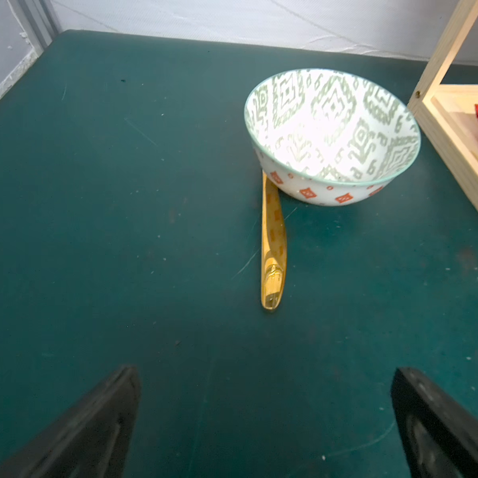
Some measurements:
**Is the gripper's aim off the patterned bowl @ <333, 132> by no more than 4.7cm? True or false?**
false

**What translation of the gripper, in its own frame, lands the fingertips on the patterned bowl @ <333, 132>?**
5.8cm right, 5.5cm up, 18.2cm forward

